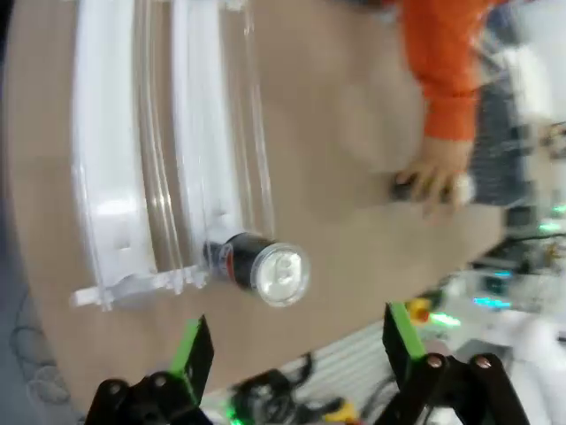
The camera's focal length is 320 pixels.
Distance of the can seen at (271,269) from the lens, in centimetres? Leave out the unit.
27.0
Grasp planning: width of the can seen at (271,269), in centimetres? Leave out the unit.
4.9
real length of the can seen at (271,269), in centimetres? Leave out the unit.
9.4
